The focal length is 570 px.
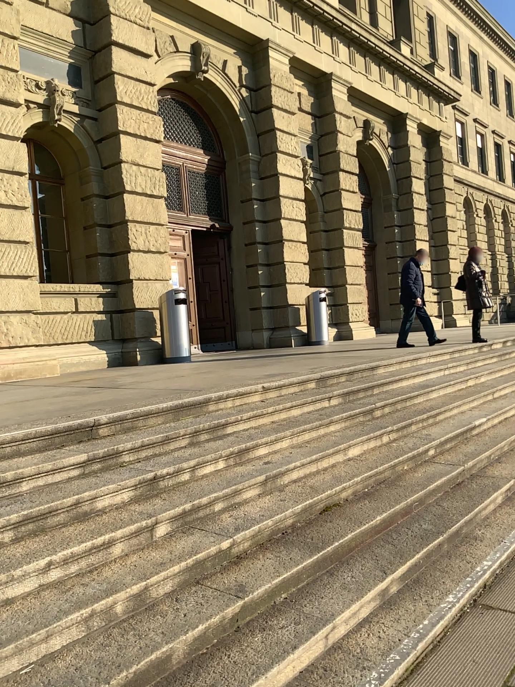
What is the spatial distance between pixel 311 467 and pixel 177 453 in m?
0.98

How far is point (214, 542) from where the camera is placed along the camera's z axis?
9.90ft

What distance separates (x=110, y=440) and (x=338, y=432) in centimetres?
199

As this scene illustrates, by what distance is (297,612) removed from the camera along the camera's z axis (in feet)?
8.80

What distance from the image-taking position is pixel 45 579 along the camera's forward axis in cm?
248

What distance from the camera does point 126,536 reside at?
2.88 metres

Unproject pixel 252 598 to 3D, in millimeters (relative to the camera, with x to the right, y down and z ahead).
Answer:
(-20, 1239, 2688)

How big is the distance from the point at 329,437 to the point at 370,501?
1.00 meters

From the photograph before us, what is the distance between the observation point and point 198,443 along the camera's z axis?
4.08 metres

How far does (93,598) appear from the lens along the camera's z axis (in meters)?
2.46

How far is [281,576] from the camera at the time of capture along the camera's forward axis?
2.84m

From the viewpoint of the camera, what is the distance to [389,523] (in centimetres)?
360

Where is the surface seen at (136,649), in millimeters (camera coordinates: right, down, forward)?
(-474, 1243, 2258)

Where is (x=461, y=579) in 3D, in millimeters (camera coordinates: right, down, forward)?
(1131, 1344, 3141)

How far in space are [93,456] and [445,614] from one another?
2.14 meters

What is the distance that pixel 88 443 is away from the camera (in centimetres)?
363

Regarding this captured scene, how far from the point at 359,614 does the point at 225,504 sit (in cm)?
97
